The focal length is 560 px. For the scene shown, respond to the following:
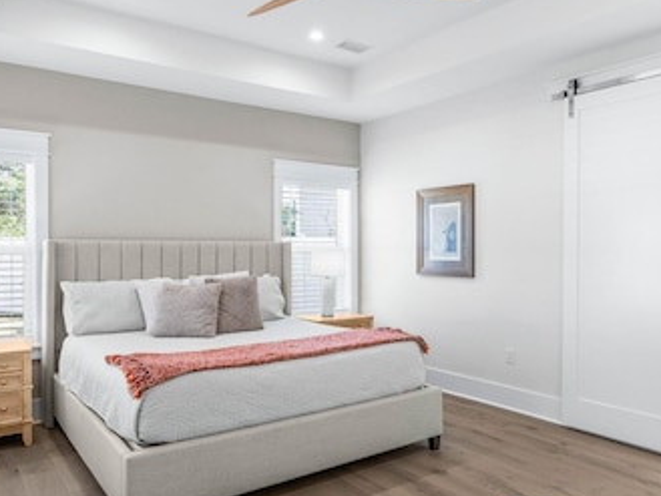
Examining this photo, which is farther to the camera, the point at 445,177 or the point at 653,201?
the point at 445,177

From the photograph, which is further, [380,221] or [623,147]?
[380,221]

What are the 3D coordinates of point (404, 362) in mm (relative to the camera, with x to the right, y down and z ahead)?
(466, 723, 3493)

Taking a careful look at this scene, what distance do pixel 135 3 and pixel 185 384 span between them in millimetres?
2631

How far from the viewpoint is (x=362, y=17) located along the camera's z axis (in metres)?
4.01

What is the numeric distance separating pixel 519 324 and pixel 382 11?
2.58 metres

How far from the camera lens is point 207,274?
4791mm

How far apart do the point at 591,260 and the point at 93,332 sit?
140 inches

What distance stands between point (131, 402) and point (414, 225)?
340 centimetres

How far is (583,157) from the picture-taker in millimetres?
3958

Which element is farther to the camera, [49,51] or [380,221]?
[380,221]

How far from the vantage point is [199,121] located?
4.91 metres

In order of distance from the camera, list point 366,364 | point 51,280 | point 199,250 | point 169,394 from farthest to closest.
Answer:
point 199,250 → point 51,280 → point 366,364 → point 169,394

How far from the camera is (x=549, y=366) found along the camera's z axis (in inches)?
166

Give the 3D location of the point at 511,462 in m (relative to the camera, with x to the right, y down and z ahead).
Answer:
(1.09, 1.29, 3.33)

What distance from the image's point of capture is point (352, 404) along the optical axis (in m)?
3.23

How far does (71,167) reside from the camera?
428cm

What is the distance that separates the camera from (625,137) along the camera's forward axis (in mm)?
3723

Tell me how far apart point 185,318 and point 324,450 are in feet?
4.57

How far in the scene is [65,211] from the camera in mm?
4260

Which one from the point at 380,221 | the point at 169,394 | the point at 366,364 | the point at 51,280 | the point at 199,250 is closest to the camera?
the point at 169,394

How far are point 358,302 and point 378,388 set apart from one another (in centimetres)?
265

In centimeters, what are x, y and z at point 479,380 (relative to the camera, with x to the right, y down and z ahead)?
(126, 113, 472)
